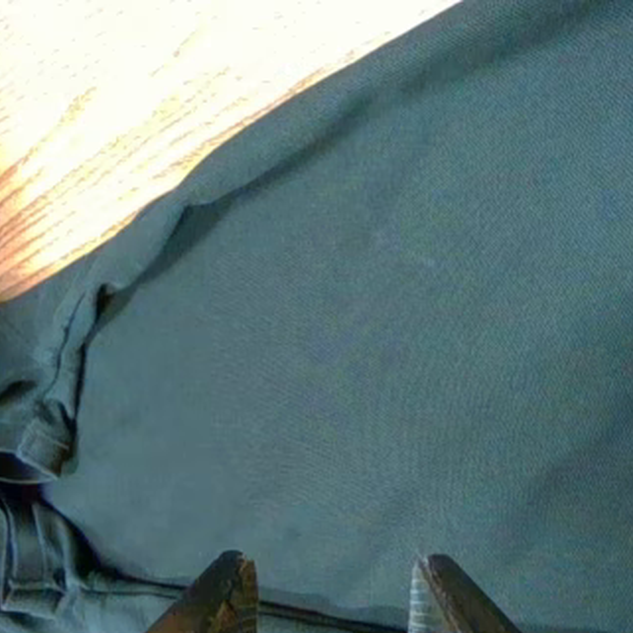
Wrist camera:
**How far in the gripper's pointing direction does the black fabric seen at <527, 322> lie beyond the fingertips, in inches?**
4.3 inches or so.

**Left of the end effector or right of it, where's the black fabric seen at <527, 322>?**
Right, that's it.

